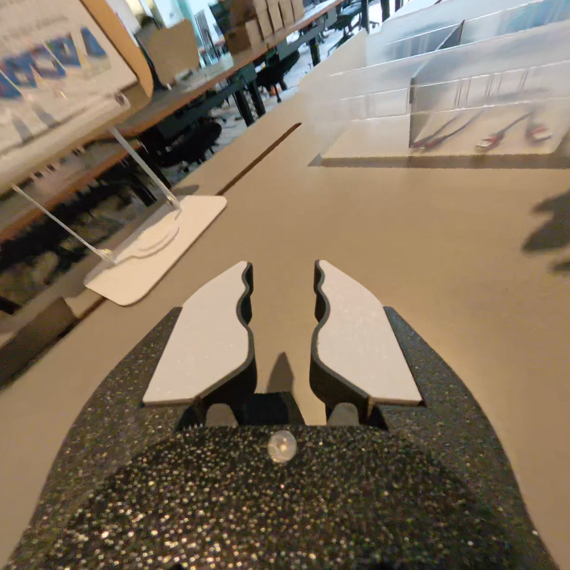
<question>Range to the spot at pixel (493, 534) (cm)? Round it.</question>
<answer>About 4cm from the camera.</answer>
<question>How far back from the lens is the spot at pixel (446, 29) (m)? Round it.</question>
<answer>Roughly 0.34m from the viewpoint.</answer>
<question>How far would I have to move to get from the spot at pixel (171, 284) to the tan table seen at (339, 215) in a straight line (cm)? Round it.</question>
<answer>The distance is about 23cm.</answer>
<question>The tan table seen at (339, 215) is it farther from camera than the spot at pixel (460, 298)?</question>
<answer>Yes</answer>
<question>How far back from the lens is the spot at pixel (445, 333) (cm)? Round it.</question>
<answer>Approximately 17cm.</answer>
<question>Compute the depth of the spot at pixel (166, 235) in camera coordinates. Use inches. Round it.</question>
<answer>Roughly 15in from the viewpoint.</answer>
